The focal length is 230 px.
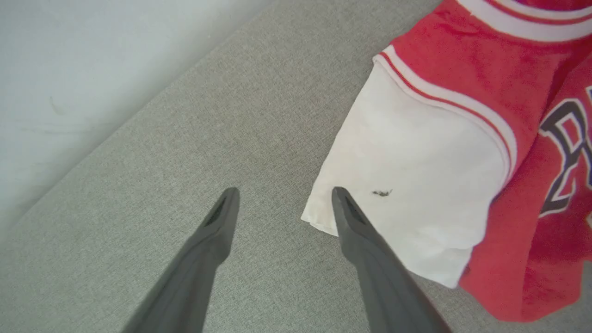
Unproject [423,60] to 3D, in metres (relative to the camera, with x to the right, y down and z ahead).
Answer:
(0.104, -0.082, 0.180)

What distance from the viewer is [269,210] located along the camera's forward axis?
0.183m

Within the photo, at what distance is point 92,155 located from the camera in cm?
22.8

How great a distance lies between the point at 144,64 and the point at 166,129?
0.105 meters

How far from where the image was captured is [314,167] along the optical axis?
0.182 meters

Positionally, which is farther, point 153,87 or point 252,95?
point 153,87

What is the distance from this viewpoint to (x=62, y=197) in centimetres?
22.6

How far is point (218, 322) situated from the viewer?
0.585 ft

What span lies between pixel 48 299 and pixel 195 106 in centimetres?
24.5

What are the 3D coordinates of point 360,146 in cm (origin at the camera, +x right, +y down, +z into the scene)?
(5.2, -1.2, 17.9)

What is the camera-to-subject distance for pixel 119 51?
224 mm

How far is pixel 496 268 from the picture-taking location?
0.120 metres

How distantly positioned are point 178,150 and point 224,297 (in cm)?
13.1

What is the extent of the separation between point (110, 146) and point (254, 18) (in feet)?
0.633

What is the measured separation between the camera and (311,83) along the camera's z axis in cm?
19.7

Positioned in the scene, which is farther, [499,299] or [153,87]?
[153,87]

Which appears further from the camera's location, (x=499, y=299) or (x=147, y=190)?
(x=147, y=190)

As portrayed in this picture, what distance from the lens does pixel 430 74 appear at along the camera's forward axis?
0.176 metres

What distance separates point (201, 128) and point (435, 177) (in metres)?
0.189

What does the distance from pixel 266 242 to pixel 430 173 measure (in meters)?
0.127

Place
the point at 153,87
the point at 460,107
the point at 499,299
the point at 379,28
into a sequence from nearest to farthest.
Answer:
the point at 499,299 < the point at 460,107 < the point at 379,28 < the point at 153,87

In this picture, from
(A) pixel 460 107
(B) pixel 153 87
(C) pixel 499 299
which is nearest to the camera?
(C) pixel 499 299

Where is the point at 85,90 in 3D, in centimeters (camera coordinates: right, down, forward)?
(-23.3, -7.9, 24.4)
